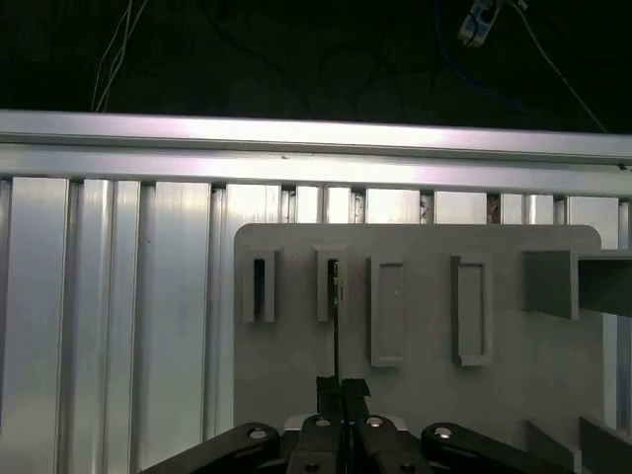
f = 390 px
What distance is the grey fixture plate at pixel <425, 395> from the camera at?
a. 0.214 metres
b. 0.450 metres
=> a. 0.214 metres
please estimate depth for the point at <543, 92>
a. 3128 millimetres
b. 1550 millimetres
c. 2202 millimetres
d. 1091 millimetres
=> d. 1091 millimetres
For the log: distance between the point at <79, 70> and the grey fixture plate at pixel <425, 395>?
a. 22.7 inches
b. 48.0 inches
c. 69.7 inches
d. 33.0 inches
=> b. 48.0 inches
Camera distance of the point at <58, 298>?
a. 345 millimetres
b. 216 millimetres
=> b. 216 millimetres
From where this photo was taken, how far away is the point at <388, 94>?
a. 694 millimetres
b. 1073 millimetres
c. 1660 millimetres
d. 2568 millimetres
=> b. 1073 millimetres
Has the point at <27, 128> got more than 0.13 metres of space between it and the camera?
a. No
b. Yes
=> b. Yes
